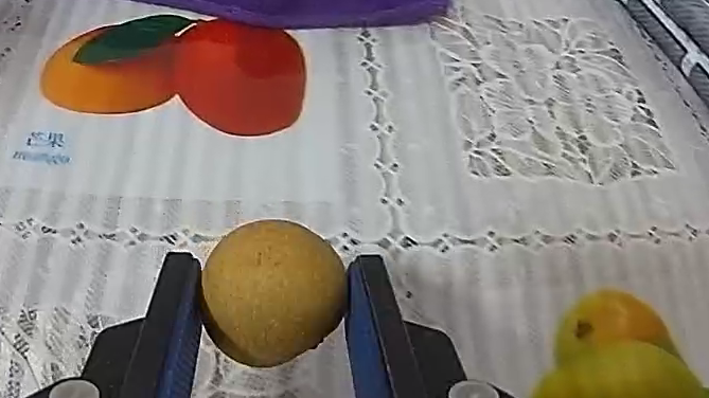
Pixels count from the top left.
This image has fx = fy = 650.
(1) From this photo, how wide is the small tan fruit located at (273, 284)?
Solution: About 2.5 centimeters.
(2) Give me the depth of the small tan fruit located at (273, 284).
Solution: About 10.6 centimeters.
